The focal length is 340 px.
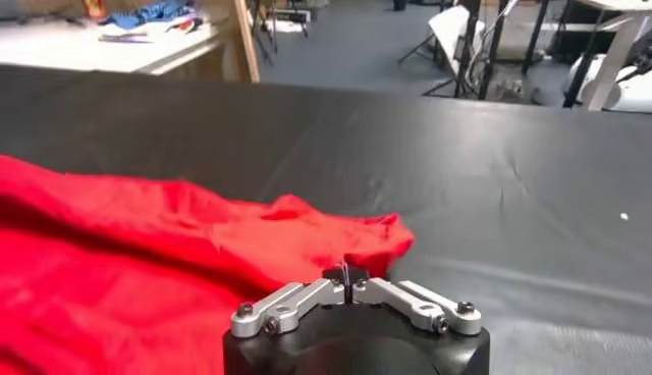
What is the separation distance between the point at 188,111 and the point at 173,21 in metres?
0.604

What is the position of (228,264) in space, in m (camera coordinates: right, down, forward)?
(-0.077, 0.055, 0.261)

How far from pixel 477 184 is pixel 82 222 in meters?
0.389

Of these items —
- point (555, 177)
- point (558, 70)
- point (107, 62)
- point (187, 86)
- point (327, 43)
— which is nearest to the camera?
point (555, 177)

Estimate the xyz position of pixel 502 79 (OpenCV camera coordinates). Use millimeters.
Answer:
(1389, -898, 2649)

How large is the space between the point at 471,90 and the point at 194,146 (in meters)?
2.252

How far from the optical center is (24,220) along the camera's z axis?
317mm

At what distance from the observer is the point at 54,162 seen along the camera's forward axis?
442 millimetres

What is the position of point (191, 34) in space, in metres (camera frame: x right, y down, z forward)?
(-0.416, -0.482, 1.012)

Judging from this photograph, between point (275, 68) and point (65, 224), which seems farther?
point (275, 68)

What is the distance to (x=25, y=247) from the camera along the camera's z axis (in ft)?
0.974

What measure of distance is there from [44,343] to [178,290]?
86mm

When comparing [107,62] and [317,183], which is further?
[107,62]

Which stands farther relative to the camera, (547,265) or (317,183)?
(317,183)

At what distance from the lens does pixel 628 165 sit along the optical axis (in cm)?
38.1

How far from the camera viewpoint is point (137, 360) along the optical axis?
213mm

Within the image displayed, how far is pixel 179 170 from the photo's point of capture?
41.6 cm

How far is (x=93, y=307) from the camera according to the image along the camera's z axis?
0.826ft

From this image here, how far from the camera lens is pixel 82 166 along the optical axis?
431 mm

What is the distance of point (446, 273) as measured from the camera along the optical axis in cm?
27.8

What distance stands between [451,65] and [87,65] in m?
2.630

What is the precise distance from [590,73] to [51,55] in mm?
2764

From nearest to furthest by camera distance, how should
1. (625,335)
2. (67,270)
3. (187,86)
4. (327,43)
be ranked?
(625,335) → (67,270) → (187,86) → (327,43)
